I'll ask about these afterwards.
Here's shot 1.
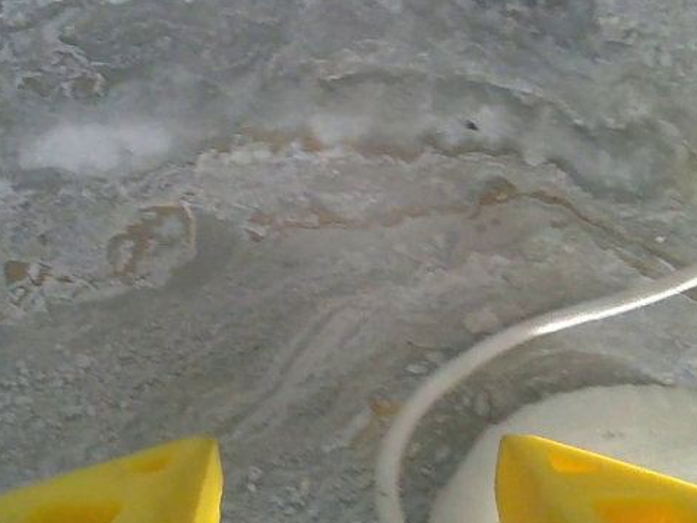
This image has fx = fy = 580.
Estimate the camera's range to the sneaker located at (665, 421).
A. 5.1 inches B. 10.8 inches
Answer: A. 5.1 inches
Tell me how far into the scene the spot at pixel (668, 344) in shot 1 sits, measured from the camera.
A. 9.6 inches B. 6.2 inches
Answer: B. 6.2 inches
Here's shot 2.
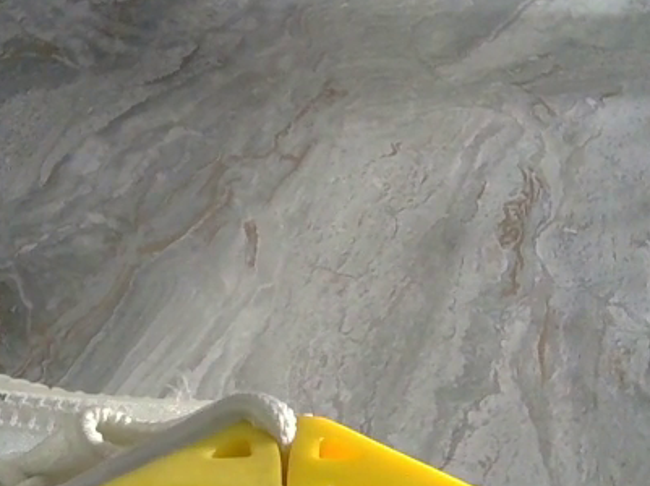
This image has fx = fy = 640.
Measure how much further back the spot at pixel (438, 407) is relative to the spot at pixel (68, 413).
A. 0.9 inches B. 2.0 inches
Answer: B. 2.0 inches
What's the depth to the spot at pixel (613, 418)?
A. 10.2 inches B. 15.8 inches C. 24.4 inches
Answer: A. 10.2 inches
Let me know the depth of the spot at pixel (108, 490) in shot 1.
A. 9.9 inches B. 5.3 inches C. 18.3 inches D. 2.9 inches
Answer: D. 2.9 inches
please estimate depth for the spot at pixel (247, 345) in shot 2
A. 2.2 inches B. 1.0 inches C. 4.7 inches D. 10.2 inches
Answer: D. 10.2 inches
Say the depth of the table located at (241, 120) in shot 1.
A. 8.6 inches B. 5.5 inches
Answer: B. 5.5 inches
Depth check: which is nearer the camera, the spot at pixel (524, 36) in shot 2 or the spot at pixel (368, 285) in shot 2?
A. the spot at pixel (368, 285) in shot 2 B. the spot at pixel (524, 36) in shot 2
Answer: A. the spot at pixel (368, 285) in shot 2
